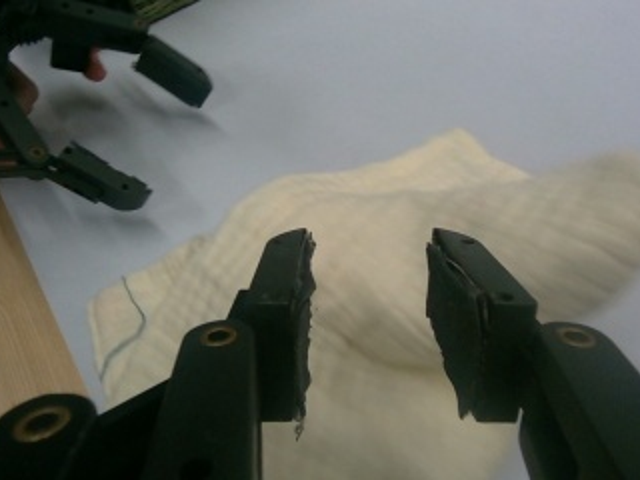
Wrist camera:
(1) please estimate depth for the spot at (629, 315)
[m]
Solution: about 0.171 metres
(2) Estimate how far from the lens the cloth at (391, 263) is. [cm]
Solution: about 19.1 centimetres
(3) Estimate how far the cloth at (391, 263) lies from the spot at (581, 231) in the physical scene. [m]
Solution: about 0.083 metres
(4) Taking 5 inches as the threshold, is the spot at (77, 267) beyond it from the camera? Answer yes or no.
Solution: yes
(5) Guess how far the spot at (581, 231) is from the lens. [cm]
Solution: about 18.4 centimetres
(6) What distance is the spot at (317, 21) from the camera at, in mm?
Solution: about 306 millimetres
